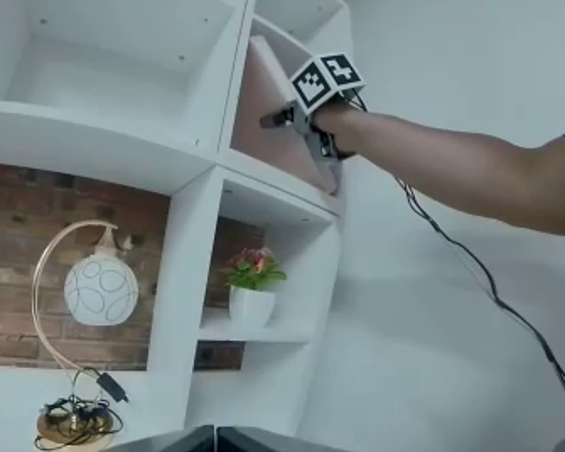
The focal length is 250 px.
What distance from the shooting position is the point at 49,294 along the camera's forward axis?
1.326 ft

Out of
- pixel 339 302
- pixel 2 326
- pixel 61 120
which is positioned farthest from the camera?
pixel 339 302

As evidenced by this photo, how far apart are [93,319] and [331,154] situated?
49.0 cm

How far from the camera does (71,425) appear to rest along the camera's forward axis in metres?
0.254

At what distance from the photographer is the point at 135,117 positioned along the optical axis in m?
0.519

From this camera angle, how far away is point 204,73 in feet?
1.629

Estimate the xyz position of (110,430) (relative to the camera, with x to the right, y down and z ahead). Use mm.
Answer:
(-297, 360, 283)

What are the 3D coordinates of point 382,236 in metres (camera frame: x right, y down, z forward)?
(0.256, 0.021, 0.680)

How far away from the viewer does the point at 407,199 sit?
2.174 feet

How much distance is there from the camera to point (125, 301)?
1.160 feet

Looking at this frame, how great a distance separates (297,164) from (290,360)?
0.413m

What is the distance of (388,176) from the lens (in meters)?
0.717

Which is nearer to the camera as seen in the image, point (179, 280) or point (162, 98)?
point (179, 280)

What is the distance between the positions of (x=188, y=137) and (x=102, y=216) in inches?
10.93

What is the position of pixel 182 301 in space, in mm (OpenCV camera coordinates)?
(-154, 114, 365)

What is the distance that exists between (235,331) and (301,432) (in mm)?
522

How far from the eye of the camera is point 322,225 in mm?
564

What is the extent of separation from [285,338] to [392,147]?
14.16 inches

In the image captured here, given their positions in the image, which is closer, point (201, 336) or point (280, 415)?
point (201, 336)

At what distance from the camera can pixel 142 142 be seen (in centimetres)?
31.9

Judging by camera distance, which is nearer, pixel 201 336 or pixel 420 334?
pixel 201 336

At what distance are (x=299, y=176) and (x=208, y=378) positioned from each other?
53.7 centimetres

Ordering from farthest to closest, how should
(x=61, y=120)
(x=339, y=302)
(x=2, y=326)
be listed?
1. (x=339, y=302)
2. (x=2, y=326)
3. (x=61, y=120)
